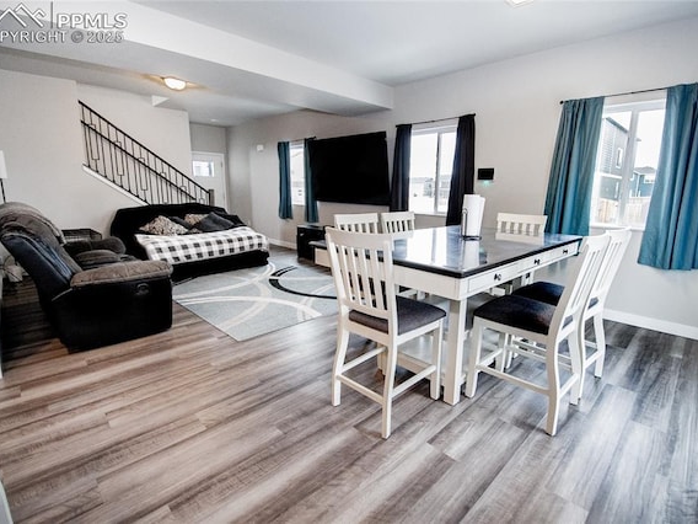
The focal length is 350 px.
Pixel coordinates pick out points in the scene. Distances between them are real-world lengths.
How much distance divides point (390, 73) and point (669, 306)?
3895 mm

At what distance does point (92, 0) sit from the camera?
8.56ft

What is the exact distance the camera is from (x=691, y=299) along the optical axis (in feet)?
9.70

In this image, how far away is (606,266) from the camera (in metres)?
1.98

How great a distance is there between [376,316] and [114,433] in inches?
58.3

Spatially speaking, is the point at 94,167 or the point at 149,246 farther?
the point at 94,167

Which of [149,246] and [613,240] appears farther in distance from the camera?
[149,246]

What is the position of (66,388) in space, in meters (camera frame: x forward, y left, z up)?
(2.29, 1.76, -0.79)

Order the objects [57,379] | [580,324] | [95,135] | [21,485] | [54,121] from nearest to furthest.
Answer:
1. [21,485]
2. [580,324]
3. [57,379]
4. [54,121]
5. [95,135]

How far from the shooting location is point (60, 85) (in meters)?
5.11

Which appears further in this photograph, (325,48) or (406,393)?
(325,48)

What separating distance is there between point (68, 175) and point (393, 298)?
579 cm

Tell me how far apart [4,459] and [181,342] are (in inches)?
50.4

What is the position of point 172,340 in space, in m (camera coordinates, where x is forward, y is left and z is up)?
(2.99, 1.45, -0.65)

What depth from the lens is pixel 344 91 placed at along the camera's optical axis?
14.5ft

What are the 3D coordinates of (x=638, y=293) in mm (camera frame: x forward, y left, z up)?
(3231, -2779, -300)

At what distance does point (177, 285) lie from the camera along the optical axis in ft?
14.9

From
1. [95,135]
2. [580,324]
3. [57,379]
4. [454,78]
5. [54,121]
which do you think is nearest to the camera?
[580,324]

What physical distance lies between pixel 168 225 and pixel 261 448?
15.1ft

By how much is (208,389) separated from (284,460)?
0.85 metres

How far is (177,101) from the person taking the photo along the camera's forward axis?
6.05 metres

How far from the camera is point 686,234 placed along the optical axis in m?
2.86

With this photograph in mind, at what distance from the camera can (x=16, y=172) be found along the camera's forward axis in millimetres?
4969
